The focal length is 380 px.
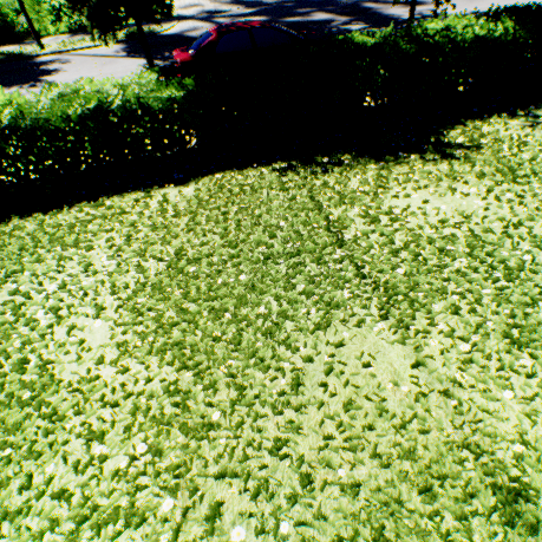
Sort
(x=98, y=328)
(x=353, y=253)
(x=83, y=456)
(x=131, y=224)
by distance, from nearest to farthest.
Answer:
(x=83, y=456), (x=98, y=328), (x=353, y=253), (x=131, y=224)

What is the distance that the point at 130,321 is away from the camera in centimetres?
448

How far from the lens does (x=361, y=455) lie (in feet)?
9.11

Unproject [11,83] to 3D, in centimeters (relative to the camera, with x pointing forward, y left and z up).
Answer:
(1459, 973, 705)

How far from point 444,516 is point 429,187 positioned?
4.92 metres

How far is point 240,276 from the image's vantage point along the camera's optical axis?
4805 mm

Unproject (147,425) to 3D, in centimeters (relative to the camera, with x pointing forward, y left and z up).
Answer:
(337, 109, -136)

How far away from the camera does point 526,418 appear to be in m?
2.81

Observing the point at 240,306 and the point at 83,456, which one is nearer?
the point at 83,456

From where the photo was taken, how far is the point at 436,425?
2.87 meters

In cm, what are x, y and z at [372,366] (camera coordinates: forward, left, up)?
(340, -93, -87)

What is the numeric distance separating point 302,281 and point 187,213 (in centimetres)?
300

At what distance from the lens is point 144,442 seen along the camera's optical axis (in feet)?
10.7

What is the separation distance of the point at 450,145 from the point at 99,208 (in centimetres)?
686

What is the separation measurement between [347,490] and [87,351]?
313 cm

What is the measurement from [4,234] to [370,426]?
7099 mm

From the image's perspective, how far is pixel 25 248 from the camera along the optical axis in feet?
20.7

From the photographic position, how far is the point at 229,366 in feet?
12.2

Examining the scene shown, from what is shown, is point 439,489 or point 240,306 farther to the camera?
point 240,306

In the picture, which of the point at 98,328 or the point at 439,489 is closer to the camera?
the point at 439,489

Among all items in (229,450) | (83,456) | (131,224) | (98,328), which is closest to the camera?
(229,450)

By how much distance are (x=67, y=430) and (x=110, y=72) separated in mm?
14520

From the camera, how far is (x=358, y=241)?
16.9 feet
